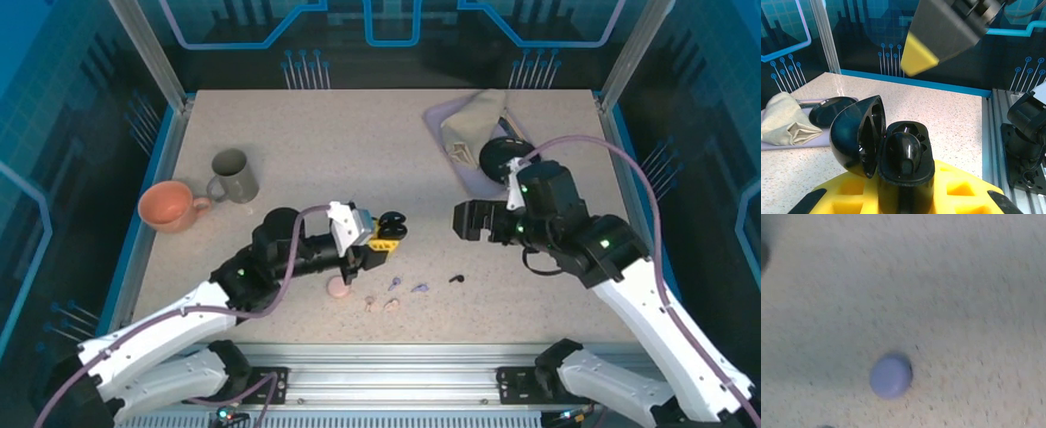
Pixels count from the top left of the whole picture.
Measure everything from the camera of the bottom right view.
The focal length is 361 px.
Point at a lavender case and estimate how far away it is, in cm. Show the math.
Position in the image: (892, 375)
Edges: (869, 375), (912, 375)
Apparent size = 912 - 869 = 43 px
Actual size: about 5.1 cm
Depth = focal length * actual size / apparent size = 361 * 5.1 / 43 = 42.8 cm
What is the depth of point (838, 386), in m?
0.45
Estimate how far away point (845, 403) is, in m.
0.43
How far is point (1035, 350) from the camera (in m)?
0.36
